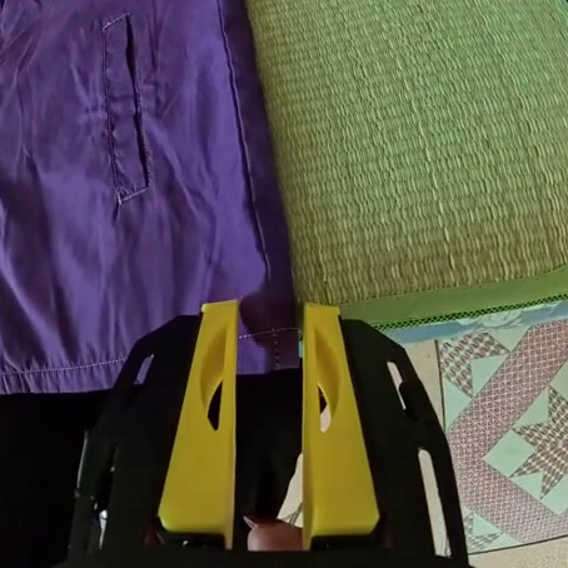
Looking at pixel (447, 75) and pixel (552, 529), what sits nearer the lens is pixel (447, 75).
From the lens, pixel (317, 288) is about 0.20 meters away.
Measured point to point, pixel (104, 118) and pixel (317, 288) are 0.21 meters apart.
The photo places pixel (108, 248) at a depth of 0.24 meters.
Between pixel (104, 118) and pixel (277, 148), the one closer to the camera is pixel (277, 148).
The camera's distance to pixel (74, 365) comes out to 0.25 meters.
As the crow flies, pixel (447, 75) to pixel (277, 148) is 0.11 meters.
